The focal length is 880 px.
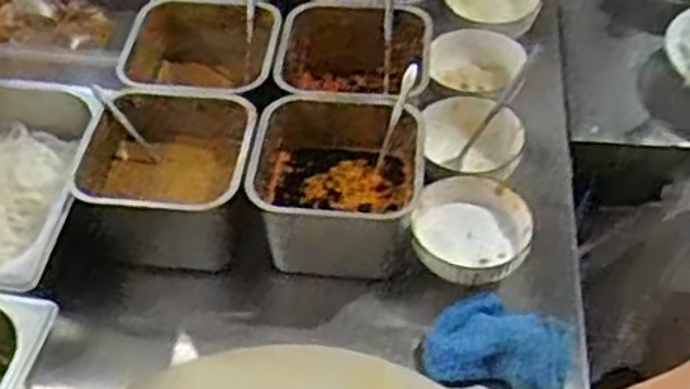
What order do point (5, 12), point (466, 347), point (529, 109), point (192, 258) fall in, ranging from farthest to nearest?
point (5, 12), point (529, 109), point (192, 258), point (466, 347)

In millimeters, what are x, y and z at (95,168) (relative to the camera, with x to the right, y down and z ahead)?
(-248, -26, 870)

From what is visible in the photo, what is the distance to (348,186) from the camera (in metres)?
0.88

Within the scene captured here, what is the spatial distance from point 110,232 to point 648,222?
2.043 feet

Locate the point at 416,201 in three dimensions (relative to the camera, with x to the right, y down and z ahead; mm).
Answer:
(67, 6, 830)

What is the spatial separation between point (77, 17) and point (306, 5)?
12.38 inches

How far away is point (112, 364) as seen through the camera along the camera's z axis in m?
0.93

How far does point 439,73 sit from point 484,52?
6.1cm

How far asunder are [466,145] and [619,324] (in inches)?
14.23

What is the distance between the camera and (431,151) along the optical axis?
2.966 feet

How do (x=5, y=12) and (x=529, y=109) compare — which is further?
(x=5, y=12)

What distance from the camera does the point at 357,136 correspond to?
2.967 feet

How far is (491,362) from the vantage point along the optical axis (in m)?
0.78

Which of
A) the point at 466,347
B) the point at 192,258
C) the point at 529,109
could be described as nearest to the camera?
the point at 466,347

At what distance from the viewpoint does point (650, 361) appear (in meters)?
1.14

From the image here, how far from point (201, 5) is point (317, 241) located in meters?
0.35

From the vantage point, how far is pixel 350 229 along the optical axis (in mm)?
789

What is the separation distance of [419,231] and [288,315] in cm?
17.3

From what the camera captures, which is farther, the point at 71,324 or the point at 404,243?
the point at 71,324

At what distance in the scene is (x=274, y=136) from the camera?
879 mm

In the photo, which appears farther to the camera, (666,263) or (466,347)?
(666,263)

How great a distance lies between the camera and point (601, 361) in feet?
3.72

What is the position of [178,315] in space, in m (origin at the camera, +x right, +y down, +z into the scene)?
(-0.171, 0.125, 0.904)
